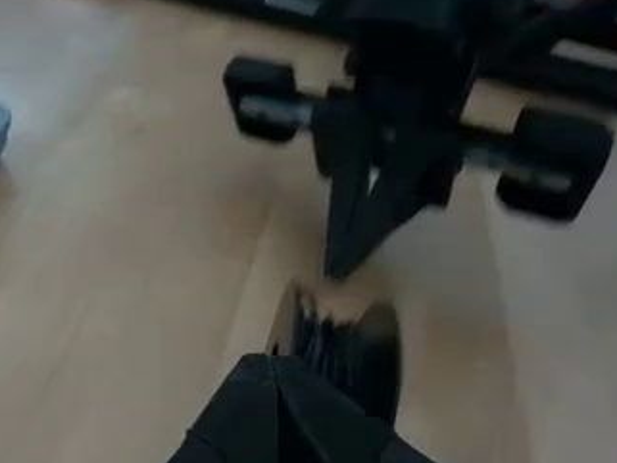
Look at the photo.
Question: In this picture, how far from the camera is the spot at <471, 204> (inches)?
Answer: about 16.3 inches

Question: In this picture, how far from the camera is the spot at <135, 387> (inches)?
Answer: about 9.1 inches

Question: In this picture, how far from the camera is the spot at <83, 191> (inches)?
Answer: about 12.8 inches

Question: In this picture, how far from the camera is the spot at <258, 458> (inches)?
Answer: about 2.6 inches

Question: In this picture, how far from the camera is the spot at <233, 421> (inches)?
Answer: about 3.0 inches

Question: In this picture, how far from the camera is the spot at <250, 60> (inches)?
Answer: about 13.1 inches

